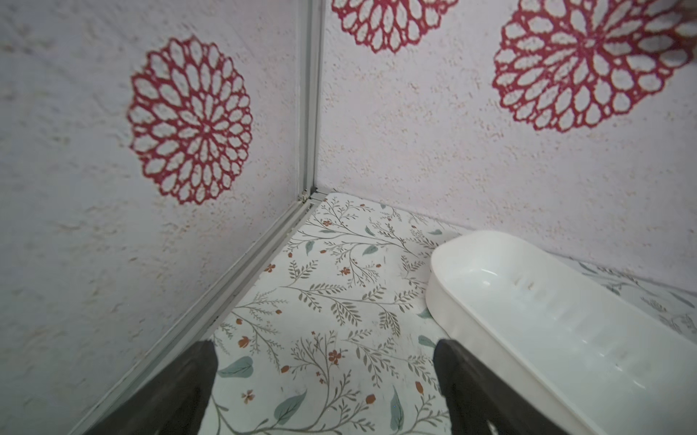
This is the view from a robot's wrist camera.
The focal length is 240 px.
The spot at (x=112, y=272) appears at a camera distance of 23.3 cm.
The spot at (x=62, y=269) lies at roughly 19.5 cm from the camera.
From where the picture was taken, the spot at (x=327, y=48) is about 41.7 cm away.
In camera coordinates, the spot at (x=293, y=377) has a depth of 22.9 cm.
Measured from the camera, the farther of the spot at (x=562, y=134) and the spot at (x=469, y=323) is the spot at (x=562, y=134).
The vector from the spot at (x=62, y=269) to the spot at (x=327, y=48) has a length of 43.4 cm.
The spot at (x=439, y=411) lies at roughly 21.6 cm from the camera.
